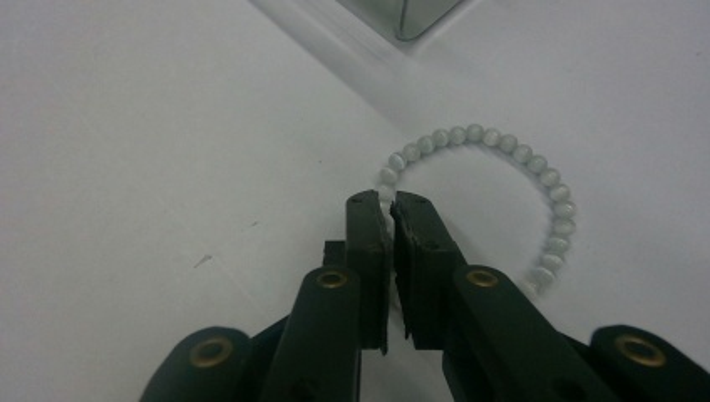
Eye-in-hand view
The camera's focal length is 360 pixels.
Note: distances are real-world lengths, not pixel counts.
Measure the straight-line distance from point (615, 27) to point (114, 188).
Answer:
19.1 centimetres
What's the distance from my viewpoint to point (571, 324)?
Answer:
10.4 centimetres
Tell me the distance from the viewpoint to point (171, 335).
Answer:
10.5 centimetres
Estimate the distance between the camera and point (146, 163).
Answer:
12.3 centimetres
How much depth separates point (178, 257) from point (615, 27)?
Answer:
2.5 centimetres
Point (114, 188) — depth?
Answer:
12.1 centimetres
